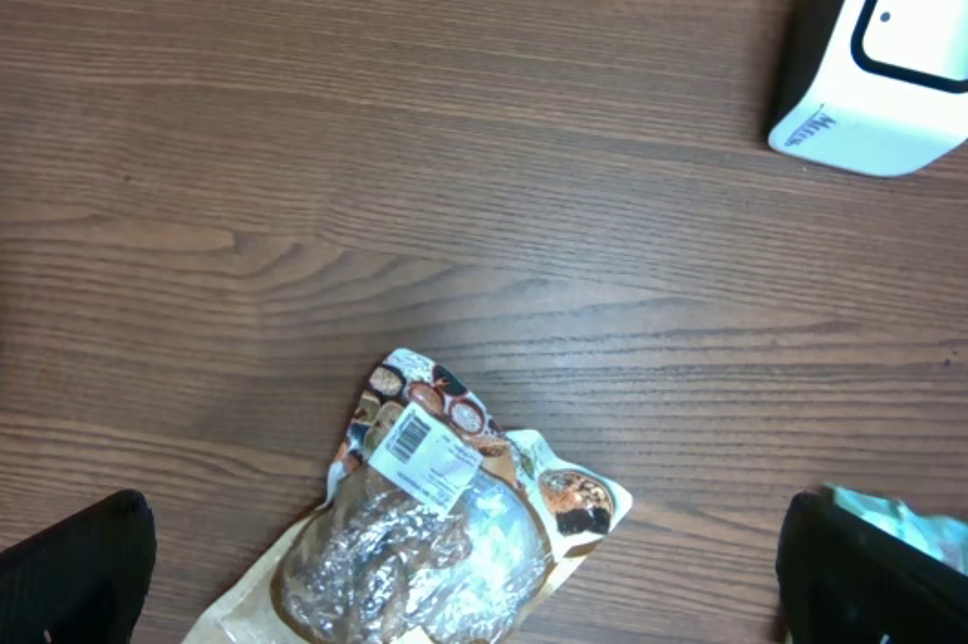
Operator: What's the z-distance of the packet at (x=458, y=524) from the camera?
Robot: 30.7 cm
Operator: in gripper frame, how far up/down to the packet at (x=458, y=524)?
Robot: down 15.9 cm
